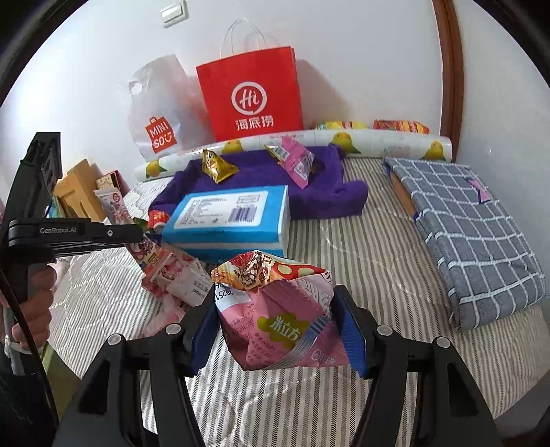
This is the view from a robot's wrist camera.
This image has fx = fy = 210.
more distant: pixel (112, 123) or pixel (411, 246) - Pixel (112, 123).
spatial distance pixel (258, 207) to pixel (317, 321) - 17 centimetres.
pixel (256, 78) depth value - 38 centimetres.
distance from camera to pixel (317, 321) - 9 centimetres.
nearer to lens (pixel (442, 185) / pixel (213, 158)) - Pixel (442, 185).
